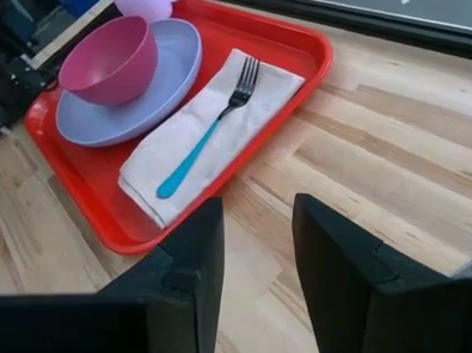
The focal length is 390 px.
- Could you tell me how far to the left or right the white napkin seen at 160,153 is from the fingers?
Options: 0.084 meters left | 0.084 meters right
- 0.084 meters left
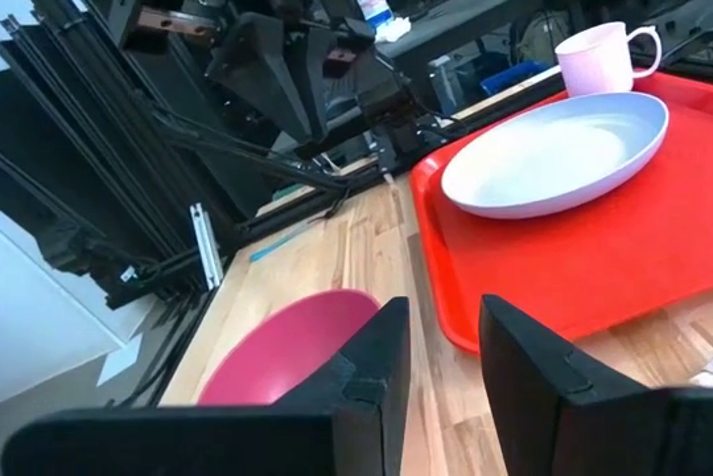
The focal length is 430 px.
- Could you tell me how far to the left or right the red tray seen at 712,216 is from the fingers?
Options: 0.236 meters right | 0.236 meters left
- 0.236 meters right
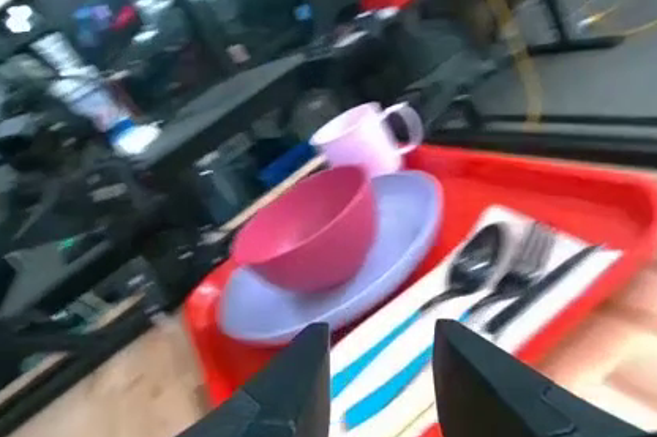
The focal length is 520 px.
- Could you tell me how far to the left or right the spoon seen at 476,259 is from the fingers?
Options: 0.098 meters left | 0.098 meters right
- 0.098 meters right
